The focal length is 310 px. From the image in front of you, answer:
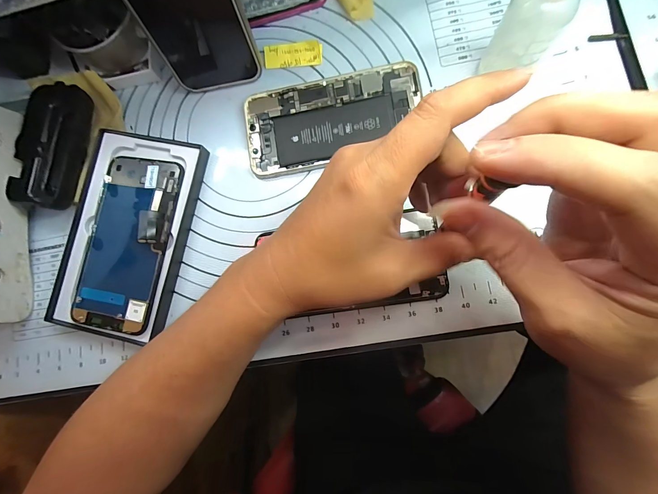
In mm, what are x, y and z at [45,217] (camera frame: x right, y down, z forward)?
(-255, -27, 282)

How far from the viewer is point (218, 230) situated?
27.0cm

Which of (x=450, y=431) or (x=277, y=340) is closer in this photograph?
(x=277, y=340)

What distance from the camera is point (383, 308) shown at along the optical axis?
0.801 ft

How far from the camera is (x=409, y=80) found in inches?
10.15

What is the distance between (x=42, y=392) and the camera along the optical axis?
0.873ft

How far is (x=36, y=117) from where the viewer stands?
279 mm

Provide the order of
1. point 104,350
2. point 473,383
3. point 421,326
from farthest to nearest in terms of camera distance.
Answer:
point 473,383 → point 104,350 → point 421,326

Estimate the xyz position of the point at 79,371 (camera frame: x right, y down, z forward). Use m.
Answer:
(-0.211, 0.105, 0.264)

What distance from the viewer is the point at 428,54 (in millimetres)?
262

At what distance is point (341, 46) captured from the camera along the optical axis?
0.275 meters

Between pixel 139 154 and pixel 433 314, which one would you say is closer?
pixel 433 314

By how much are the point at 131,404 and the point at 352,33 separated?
0.326m

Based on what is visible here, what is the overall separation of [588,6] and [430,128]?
0.243 metres

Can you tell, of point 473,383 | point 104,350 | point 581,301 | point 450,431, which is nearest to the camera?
point 581,301

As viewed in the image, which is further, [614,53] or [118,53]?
[118,53]

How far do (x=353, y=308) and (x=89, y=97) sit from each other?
0.983 ft

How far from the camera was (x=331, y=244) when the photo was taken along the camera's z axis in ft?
0.494

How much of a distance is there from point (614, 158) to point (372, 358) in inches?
20.61

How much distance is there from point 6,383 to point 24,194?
16.3 cm

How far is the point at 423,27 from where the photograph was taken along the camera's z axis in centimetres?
26.6

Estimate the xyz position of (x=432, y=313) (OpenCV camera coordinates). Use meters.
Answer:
(0.079, 0.050, 0.240)

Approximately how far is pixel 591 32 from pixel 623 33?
22mm
